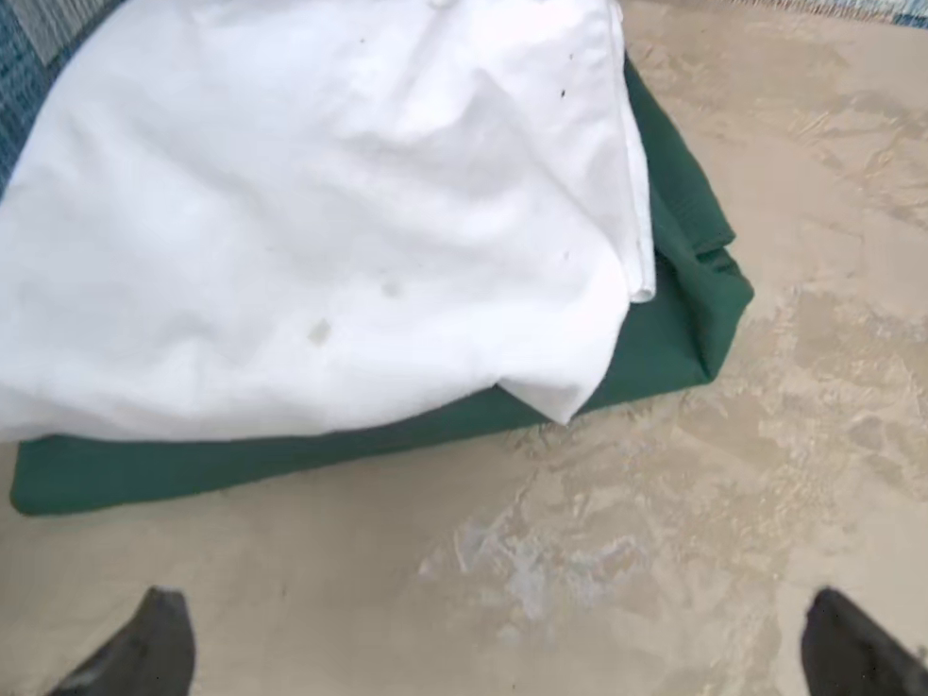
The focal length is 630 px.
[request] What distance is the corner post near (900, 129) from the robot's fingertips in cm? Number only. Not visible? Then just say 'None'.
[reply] None
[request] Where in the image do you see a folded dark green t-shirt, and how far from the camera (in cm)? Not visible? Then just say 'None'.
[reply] (689, 298), 25.0 cm
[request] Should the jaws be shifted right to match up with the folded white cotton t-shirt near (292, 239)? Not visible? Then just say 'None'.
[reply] no
